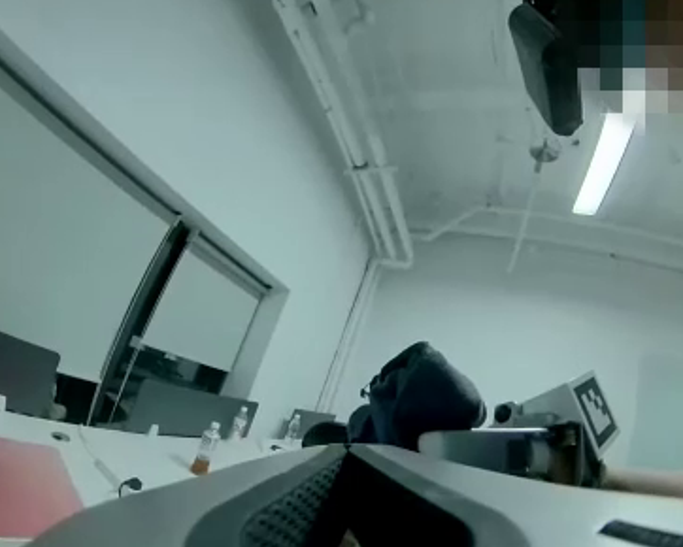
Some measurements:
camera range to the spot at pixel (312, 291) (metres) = 2.25
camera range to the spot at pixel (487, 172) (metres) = 2.47
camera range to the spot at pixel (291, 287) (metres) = 2.02
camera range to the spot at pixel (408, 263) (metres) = 2.94
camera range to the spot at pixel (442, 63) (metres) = 1.84
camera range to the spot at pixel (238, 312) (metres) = 1.81
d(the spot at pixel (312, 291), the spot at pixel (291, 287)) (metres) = 0.26
